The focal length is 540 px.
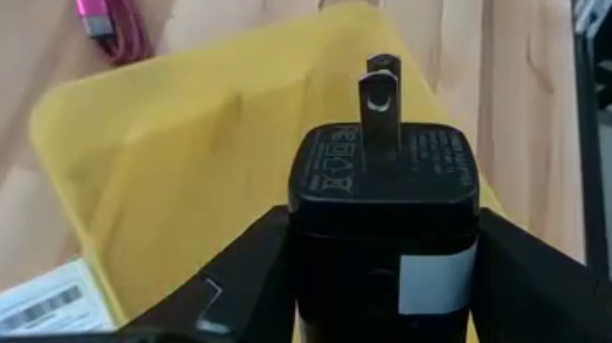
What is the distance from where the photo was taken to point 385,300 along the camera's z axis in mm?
92

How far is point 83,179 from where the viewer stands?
28.2 centimetres

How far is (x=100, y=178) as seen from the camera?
285 mm

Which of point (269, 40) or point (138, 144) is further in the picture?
point (138, 144)

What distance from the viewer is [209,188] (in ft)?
0.990

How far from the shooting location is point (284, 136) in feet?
1.070

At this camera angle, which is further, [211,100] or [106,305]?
[211,100]

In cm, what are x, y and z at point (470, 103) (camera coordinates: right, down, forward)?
(12.1, -5.0, 38.6)

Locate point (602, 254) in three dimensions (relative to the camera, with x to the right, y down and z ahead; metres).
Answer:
(0.217, 0.061, 0.380)

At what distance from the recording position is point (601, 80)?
0.653 metres

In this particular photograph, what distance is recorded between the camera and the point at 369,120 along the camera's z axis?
0.094 meters

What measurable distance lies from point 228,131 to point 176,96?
4.3 centimetres

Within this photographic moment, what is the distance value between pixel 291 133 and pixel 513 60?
20.7 centimetres

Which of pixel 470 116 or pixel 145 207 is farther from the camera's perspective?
pixel 470 116

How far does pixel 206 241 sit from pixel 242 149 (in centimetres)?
5.7

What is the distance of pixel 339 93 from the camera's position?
1.141ft

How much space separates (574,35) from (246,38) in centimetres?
33.2
